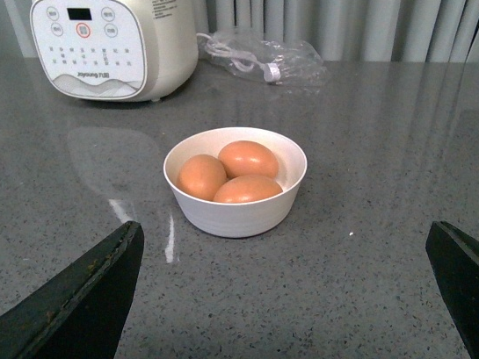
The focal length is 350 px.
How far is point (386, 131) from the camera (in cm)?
43.9
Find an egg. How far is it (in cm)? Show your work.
Pixel: (243, 157)
Opposite edges: (219, 159), (277, 159)
Size in pixels = 277 − 219 = 58 px
Physical size ≈ 5.2 cm
Distance = focal length × physical size / size in pixels = 350 × 5.2 / 58 = 31.4 cm
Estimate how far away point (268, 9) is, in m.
0.678
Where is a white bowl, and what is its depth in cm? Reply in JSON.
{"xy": [248, 218], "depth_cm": 25.6}
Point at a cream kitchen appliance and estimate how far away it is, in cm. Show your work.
Pixel: (113, 21)
Opposite edges: (31, 23), (191, 11)
Size in pixels = √((191 − 31)² + (23 − 11)²) = 160 px
Physical size ≈ 21.3 cm
Distance = focal length × physical size / size in pixels = 350 × 21.3 / 160 = 46.6 cm
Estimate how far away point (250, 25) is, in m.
0.693
